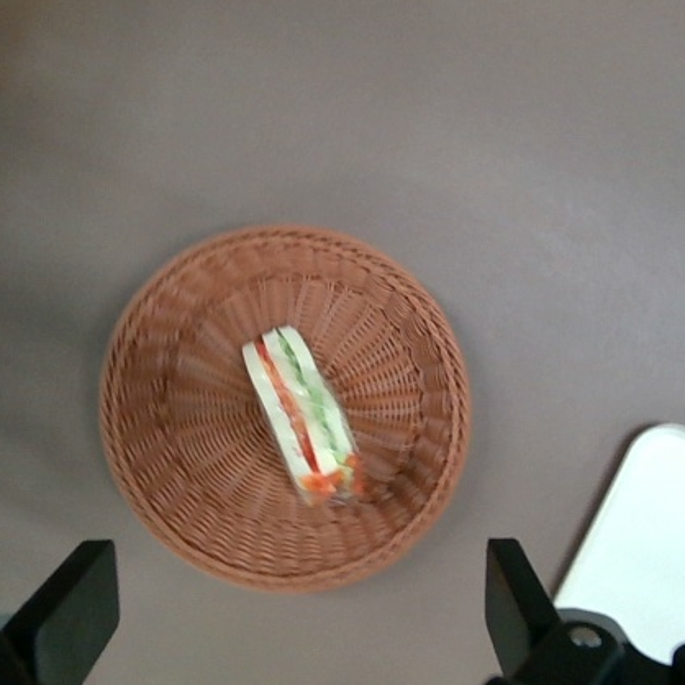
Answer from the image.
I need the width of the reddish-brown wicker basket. 29.1 centimetres
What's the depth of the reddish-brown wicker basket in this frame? 54.6 centimetres
